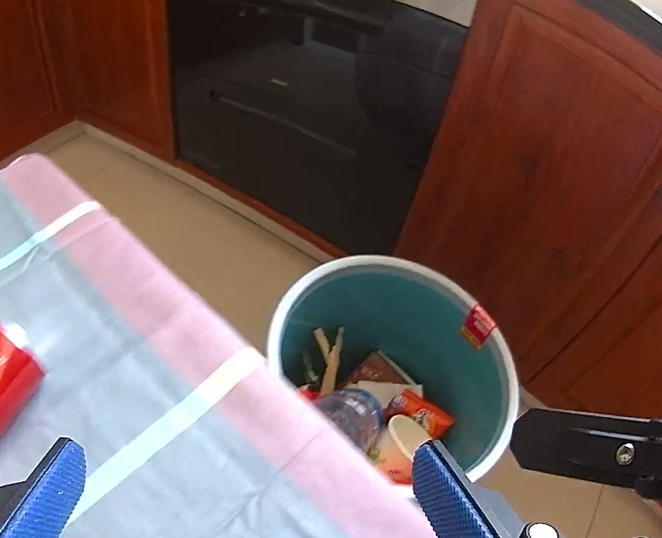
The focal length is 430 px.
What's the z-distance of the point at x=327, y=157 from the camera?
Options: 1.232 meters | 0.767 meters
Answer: 0.767 meters
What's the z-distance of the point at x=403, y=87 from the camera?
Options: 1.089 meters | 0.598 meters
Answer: 0.598 meters
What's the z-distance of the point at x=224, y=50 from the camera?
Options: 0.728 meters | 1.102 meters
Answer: 0.728 meters
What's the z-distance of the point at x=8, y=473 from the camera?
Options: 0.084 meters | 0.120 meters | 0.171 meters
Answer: 0.171 meters
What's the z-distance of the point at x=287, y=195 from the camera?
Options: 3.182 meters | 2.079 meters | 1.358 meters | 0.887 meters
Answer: 0.887 meters
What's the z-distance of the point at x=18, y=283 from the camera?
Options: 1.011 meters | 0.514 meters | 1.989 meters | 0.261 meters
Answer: 0.261 meters
